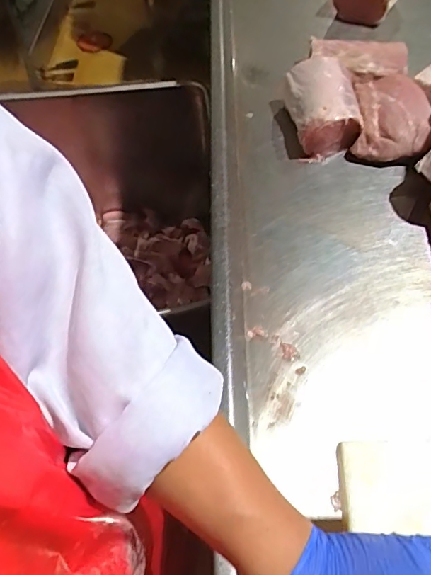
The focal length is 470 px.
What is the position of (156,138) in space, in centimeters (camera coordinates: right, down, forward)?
(-16.5, -41.6, 138.3)

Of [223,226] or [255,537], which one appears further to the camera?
[223,226]

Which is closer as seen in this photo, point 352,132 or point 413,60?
point 352,132

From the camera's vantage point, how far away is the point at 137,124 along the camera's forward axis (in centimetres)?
135.1

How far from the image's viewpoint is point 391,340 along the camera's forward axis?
0.621 metres

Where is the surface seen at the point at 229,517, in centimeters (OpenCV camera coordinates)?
(0.8, 13.7, 27.3)

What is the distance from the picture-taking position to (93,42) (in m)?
2.610

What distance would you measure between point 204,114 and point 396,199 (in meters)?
0.671

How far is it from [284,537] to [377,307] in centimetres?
44.1

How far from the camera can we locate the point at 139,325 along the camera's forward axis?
0.295 m

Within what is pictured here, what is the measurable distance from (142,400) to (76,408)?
0.135 ft

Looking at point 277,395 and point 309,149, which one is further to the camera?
point 309,149

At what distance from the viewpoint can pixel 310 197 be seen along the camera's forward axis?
78.0 centimetres

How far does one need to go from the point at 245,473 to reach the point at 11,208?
0.206 metres

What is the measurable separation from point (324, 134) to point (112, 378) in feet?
2.142

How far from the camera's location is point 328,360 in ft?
1.988

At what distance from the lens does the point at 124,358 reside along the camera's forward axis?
0.924 ft

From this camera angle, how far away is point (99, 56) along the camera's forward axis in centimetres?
259.2

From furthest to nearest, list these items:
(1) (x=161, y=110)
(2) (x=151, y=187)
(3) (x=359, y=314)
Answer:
(2) (x=151, y=187), (1) (x=161, y=110), (3) (x=359, y=314)

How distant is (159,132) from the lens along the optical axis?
1.359 meters

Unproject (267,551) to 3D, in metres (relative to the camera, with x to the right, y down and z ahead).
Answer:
(0.030, 0.157, 0.268)

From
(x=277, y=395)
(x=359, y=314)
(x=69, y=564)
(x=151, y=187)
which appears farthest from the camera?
(x=151, y=187)

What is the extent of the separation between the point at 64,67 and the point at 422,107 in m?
2.206
